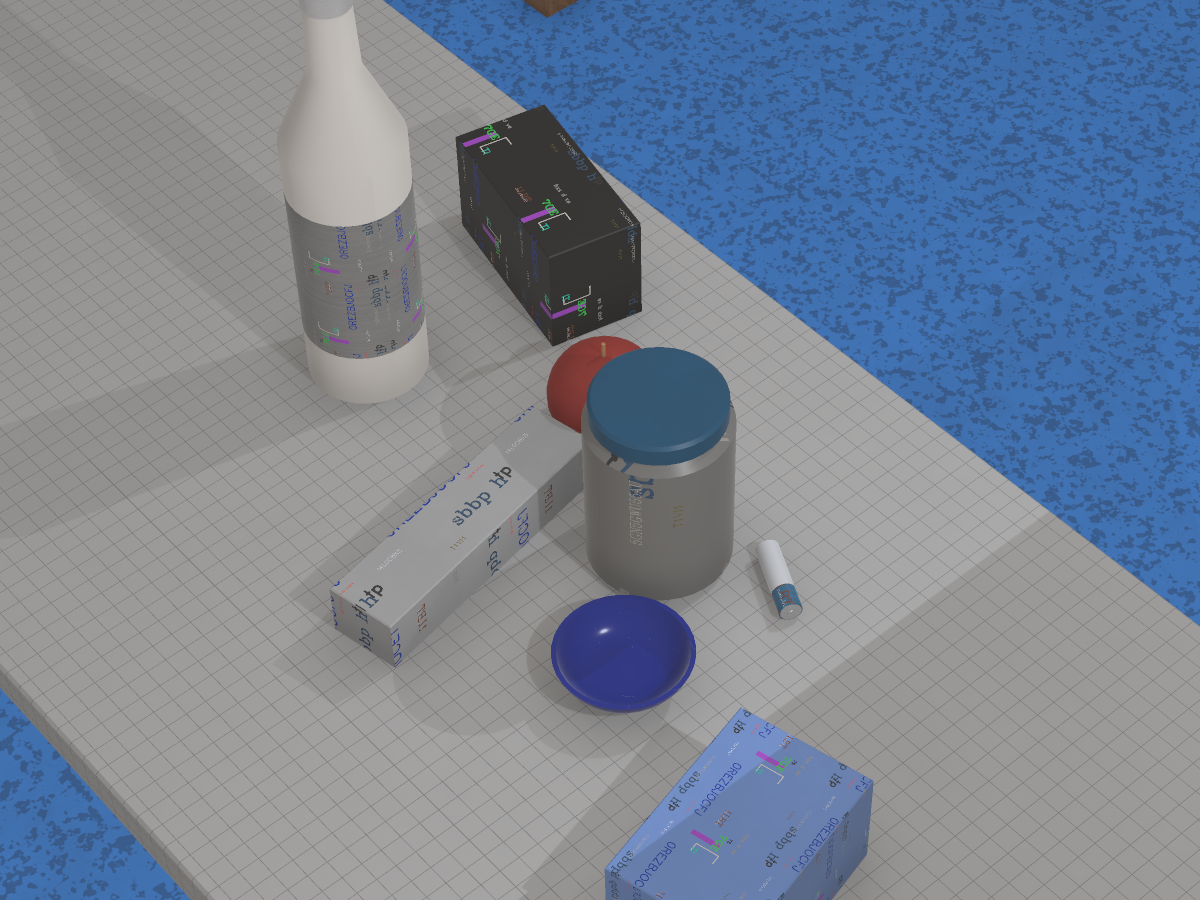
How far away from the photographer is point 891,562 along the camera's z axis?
1606 millimetres

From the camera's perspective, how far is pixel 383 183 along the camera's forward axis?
157.6cm

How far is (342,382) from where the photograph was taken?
66.52 inches

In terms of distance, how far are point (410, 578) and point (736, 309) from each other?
0.318 m

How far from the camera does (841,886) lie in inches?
57.29

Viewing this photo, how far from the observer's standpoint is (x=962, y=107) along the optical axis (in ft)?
10.559

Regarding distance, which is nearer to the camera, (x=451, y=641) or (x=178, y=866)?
(x=178, y=866)

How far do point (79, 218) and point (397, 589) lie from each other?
1.388ft

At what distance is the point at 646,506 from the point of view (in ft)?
4.996

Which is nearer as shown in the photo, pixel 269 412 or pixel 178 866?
pixel 178 866

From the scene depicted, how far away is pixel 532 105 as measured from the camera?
323.7cm

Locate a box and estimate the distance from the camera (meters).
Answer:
[550, 224], 1.692 meters

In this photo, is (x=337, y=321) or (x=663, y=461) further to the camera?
(x=337, y=321)

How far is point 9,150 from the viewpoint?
186.6 cm

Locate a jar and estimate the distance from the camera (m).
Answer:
[659, 473], 1.505 m

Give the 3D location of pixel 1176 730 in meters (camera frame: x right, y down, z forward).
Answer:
(0.320, 0.156, 1.521)

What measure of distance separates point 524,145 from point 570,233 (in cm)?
8.7

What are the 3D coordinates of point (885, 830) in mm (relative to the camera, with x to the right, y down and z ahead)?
(154, 205, 1480)

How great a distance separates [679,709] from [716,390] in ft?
0.592
